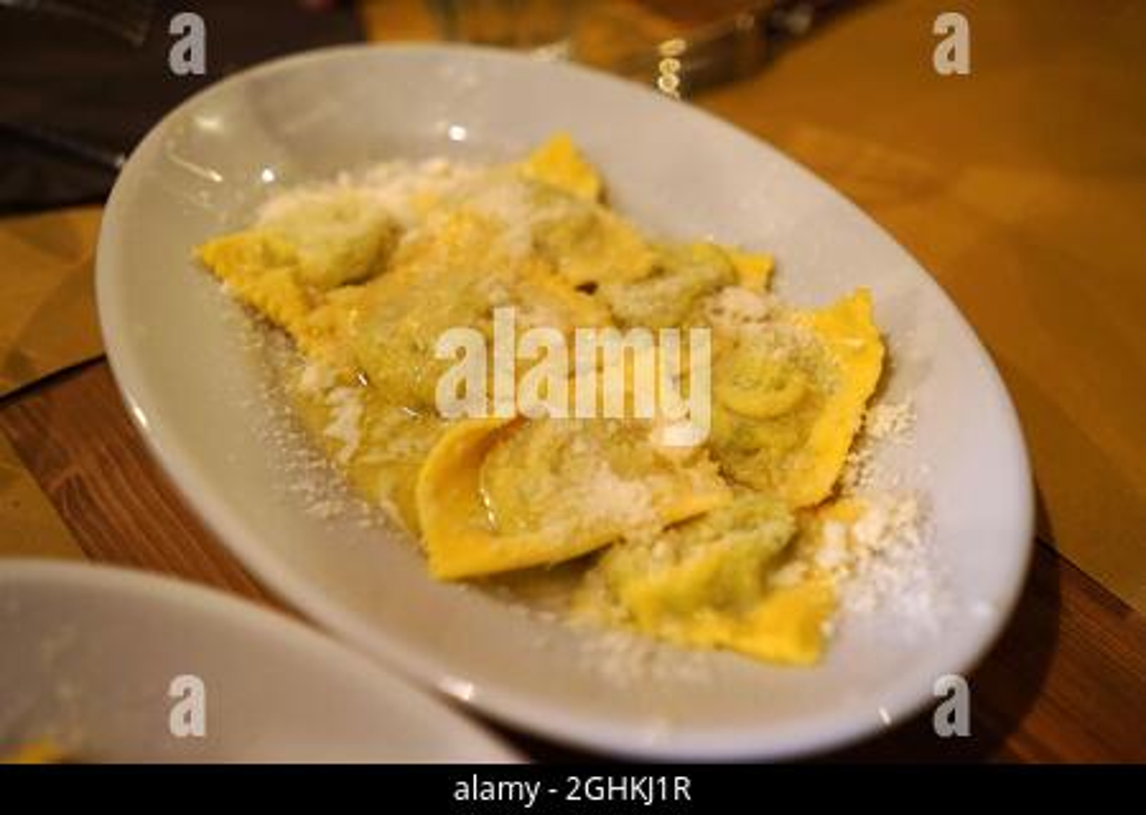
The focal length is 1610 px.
farther one between the ravioli at [551, 492] and pixel [711, 281]: pixel [711, 281]
pixel [584, 156] distance from viewpoint (centimeters): 53
straight-line distance the ravioli at [551, 492] to pixel [584, 156] (centimeters): 16
pixel [1065, 271] depth value (centimeters): 53
pixel [36, 352] distance from viewpoint (centimeters): 46
